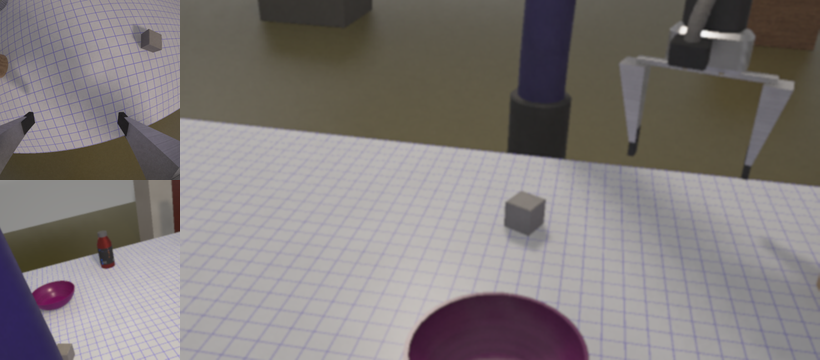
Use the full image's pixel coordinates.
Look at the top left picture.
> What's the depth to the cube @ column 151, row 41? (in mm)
128 millimetres
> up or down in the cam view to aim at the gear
up
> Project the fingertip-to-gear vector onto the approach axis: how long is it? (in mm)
55 millimetres
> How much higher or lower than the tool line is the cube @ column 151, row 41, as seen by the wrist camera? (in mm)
up: 113 millimetres
